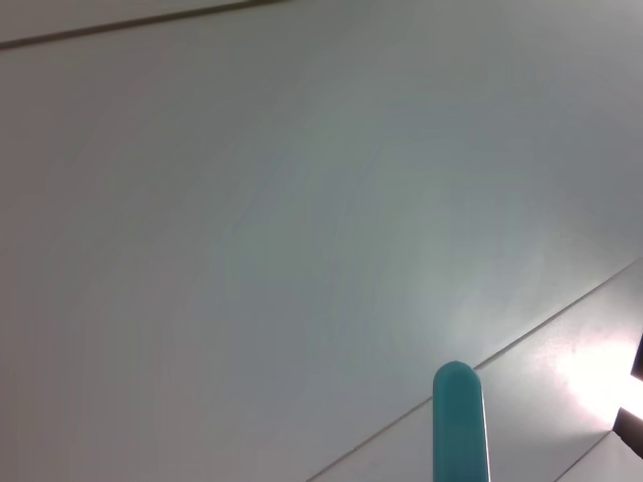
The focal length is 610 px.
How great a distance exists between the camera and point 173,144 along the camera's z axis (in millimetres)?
338

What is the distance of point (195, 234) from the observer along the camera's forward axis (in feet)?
1.208

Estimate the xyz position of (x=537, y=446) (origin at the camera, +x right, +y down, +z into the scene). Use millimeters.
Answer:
(312, 285, 868)

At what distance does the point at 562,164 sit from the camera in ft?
1.940

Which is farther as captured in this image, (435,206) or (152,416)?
(435,206)

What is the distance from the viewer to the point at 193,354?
1.323ft

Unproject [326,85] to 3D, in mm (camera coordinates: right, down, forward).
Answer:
(7, -99, 383)

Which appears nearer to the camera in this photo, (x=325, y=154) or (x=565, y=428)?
(x=325, y=154)

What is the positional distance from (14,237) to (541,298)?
1.799 ft

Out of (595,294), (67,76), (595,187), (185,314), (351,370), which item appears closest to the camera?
(67,76)

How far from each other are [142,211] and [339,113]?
14.1cm

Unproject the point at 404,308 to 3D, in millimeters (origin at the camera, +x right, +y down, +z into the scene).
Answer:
(77, 56, 525)

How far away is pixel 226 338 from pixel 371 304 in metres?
0.133

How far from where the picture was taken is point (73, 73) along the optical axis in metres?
0.295

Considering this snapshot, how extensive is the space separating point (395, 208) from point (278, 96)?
0.144 metres

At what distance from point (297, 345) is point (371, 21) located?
234mm

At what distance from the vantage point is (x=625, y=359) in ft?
3.144

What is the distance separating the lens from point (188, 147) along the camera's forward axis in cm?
34.4

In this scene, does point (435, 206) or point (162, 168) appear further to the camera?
point (435, 206)

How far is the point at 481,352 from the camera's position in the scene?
0.644 meters

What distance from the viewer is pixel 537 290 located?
2.183 feet

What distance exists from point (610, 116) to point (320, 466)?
438 millimetres

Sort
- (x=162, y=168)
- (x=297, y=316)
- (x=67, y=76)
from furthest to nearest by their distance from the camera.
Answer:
(x=297, y=316)
(x=162, y=168)
(x=67, y=76)
